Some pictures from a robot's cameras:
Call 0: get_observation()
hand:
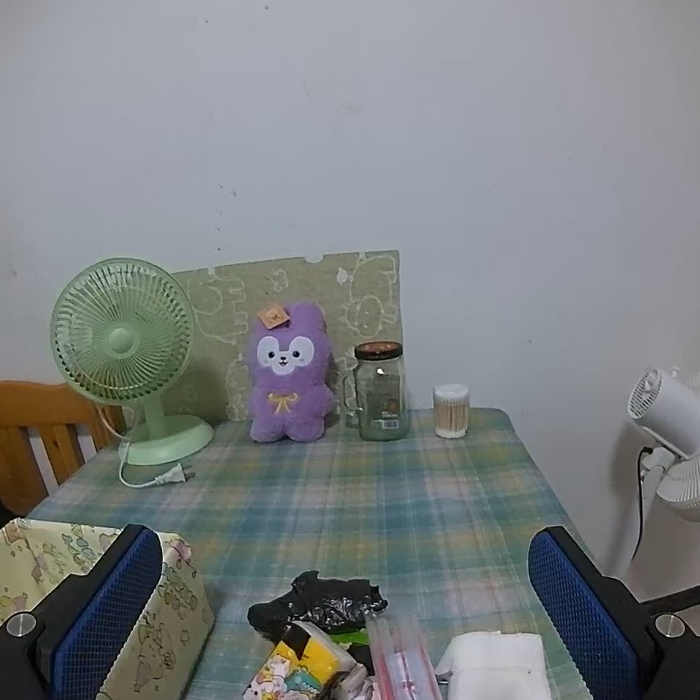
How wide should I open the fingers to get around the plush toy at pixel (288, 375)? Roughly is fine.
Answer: 12 centimeters
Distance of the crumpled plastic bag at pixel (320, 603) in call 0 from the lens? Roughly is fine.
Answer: 30 centimeters
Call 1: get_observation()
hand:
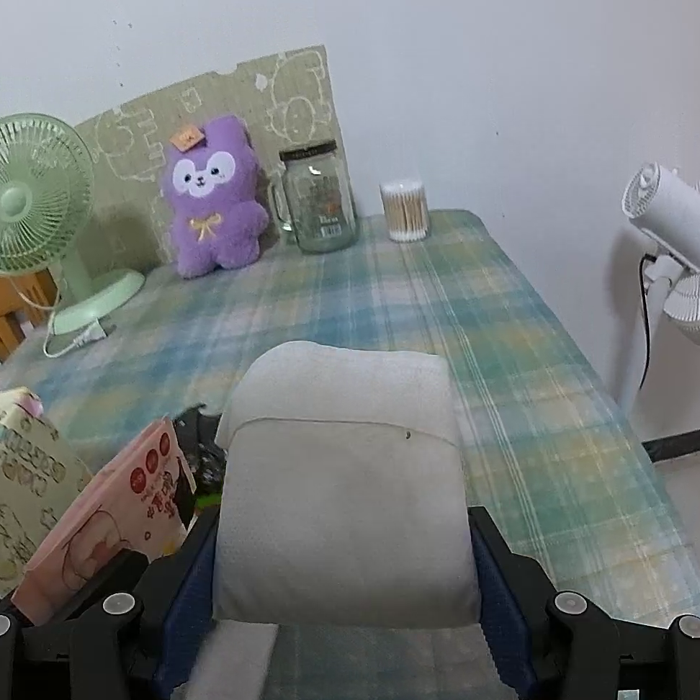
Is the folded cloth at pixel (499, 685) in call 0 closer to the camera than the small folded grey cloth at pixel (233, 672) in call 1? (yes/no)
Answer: no
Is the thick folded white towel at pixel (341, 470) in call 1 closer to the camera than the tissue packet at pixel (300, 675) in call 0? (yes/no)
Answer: yes
